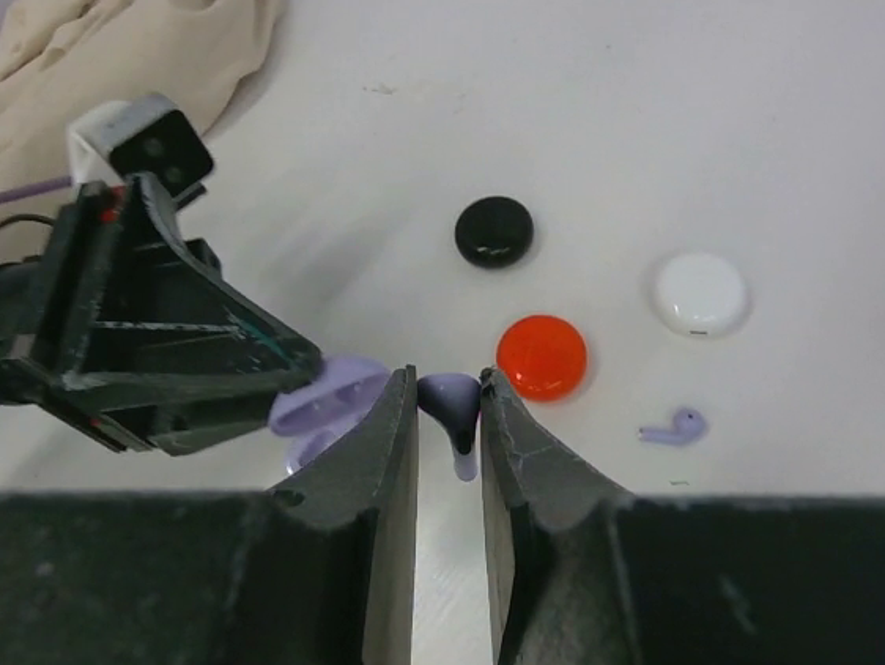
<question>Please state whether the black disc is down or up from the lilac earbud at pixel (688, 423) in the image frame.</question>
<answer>up</answer>
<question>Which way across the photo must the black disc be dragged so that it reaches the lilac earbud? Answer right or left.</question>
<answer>right</answer>
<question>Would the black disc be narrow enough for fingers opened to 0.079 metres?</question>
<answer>Yes</answer>
